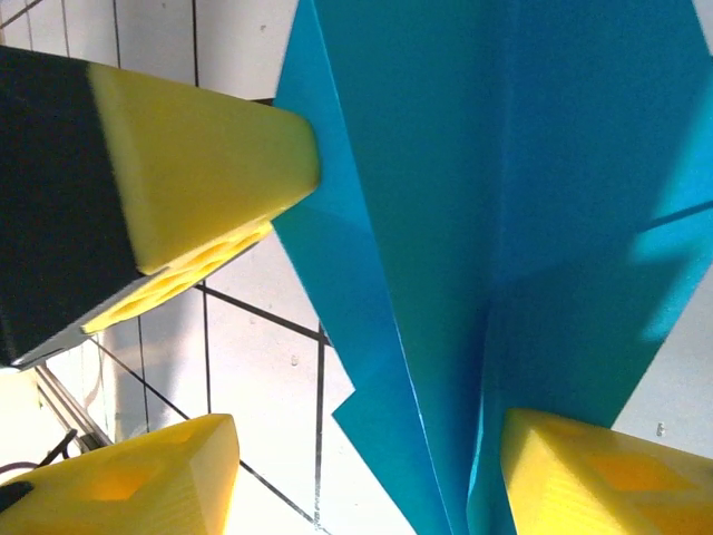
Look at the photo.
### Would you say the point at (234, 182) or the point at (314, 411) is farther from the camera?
The point at (314, 411)

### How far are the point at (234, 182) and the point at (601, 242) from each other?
6.6 cm

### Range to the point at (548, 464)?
7.0 cm

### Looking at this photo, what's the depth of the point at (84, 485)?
6.6 cm

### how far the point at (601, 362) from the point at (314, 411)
15.0 cm

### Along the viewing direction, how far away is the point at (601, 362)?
8.0 cm

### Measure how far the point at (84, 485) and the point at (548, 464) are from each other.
7.3 cm

